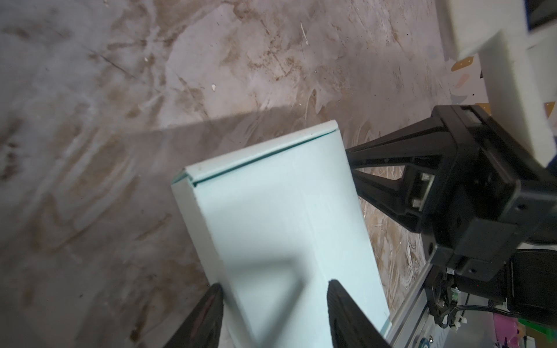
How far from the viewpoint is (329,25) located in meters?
0.203

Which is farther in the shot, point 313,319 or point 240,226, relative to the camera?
point 313,319

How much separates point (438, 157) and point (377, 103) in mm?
171

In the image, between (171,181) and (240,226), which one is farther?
(171,181)

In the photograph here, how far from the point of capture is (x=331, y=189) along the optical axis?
124 millimetres

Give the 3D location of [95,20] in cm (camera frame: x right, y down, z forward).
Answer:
(-8.6, -7.3, 9.4)

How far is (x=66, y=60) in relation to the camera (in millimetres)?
87

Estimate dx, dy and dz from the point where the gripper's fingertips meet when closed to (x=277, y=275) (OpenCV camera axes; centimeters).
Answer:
(0.2, -0.9, 0.1)

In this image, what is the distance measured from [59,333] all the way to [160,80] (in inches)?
4.61

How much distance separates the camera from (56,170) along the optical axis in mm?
83

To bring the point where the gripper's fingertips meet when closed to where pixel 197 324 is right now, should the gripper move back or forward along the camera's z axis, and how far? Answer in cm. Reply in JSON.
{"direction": "back", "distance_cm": 2.6}

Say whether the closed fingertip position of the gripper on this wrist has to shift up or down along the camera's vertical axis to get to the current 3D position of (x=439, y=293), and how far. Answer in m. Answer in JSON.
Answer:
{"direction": "down", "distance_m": 0.111}

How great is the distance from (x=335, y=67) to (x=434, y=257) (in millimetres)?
180

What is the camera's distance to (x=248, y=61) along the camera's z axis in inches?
5.60

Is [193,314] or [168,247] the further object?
[168,247]

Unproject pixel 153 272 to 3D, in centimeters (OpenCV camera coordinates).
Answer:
(-6.2, 4.3, 10.0)

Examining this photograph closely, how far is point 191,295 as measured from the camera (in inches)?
4.33

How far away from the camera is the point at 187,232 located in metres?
0.111

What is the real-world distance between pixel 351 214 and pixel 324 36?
0.560 feet

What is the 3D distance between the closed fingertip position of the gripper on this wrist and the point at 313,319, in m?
0.032

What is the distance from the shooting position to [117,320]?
9.1cm

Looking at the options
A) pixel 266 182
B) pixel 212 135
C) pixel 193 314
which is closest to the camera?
pixel 193 314

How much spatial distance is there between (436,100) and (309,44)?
37.1 centimetres

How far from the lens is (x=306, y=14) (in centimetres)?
18.3

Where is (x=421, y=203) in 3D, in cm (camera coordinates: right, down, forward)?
(9.2, 1.2, 12.3)

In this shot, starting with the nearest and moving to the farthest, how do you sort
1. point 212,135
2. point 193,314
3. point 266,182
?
point 193,314
point 266,182
point 212,135

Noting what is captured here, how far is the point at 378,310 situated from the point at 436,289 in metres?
0.243
